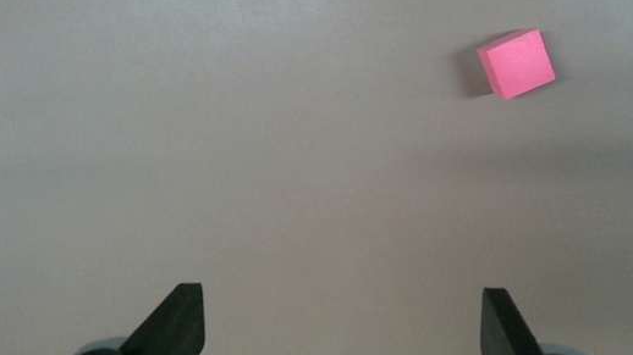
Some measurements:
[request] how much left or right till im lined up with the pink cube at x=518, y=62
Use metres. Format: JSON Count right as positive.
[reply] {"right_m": 0.168}
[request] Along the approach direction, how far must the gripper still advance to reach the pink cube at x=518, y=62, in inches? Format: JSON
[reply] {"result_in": 14.2}
